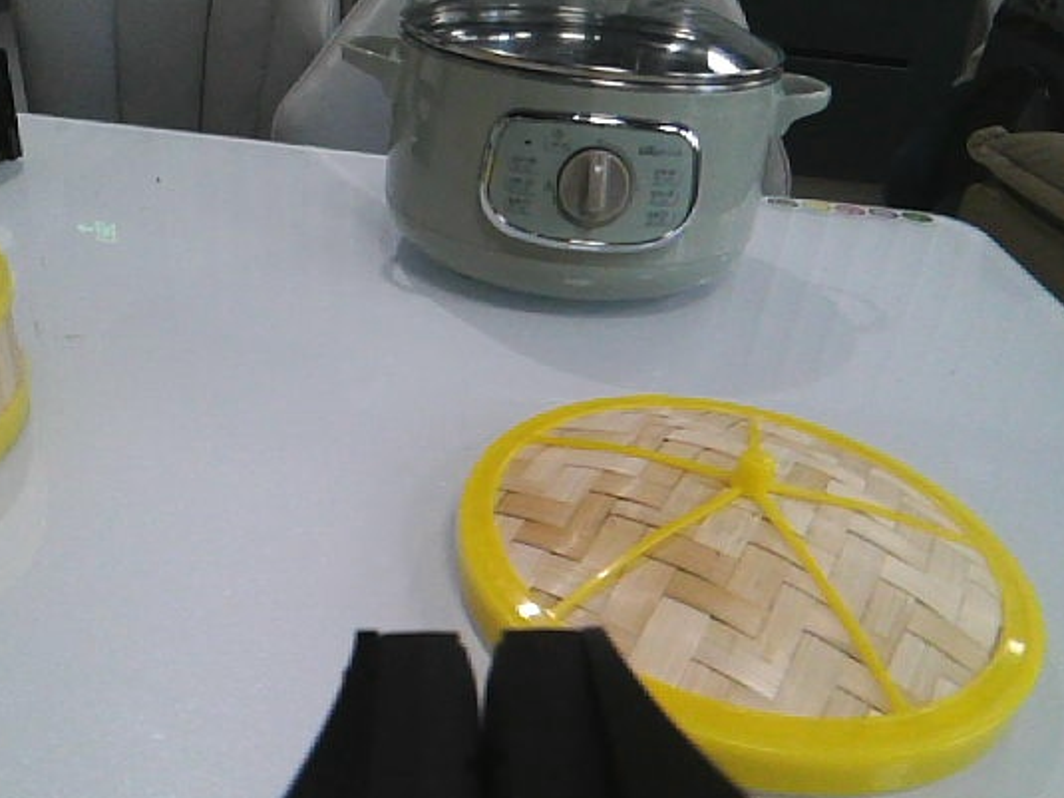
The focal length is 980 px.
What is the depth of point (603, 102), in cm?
52.2
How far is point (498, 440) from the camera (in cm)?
43.3
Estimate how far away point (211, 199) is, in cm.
71.3
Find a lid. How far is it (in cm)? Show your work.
Location: (754, 582)
Edges: (499, 440), (1004, 727)
Size in pixels = sqrt((1004 - 499)^2 + (727 - 440)^2) = 581 px
Real size ≈ 21.4 cm
Depth = focal length * real size / size in pixels = 980 * 21.4 / 581 = 36.1 cm
